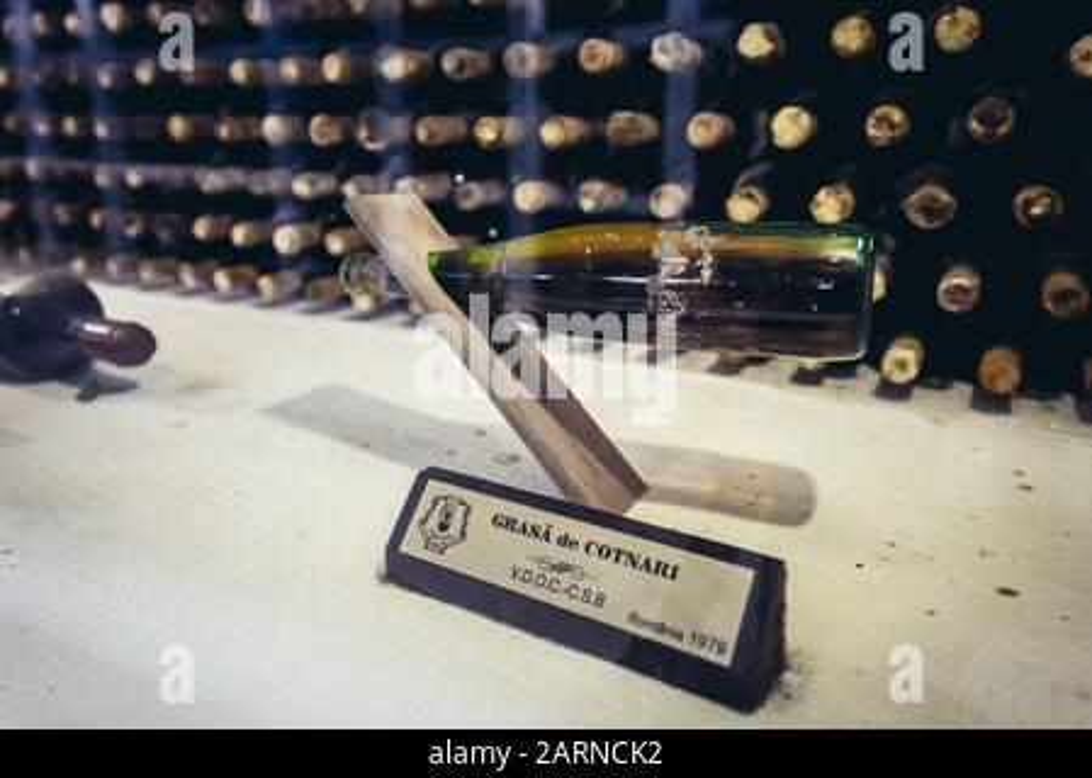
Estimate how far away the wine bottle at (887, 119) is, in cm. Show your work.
Opposite edges: (888, 91), (888, 147)
Actual size ~ 6.0 cm
Size in the image = 147 - 91 = 56 px
Focal length ~ 800 px
Depth = focal length * actual size / size in the image = 800 * 6.0 / 56 = 85.7 cm
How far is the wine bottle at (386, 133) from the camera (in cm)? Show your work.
Opposite edges: (355, 130), (410, 130)
Actual size ~ 8.3 cm
Size in the image = 410 - 355 = 55 px
Depth = focal length * actual size / size in the image = 800 * 8.3 / 55 = 120.7 cm
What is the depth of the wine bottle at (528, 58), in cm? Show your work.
Opposite edges: (502, 59), (555, 59)
Actual size ~ 6.9 cm
Size in the image = 555 - 502 = 53 px
Depth = focal length * actual size / size in the image = 800 * 6.9 / 53 = 104.2 cm
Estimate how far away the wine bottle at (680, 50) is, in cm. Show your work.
Opposite edges: (649, 52), (704, 52)
Actual size ~ 6.5 cm
Size in the image = 704 - 649 = 55 px
Depth = focal length * actual size / size in the image = 800 * 6.5 / 55 = 94.5 cm
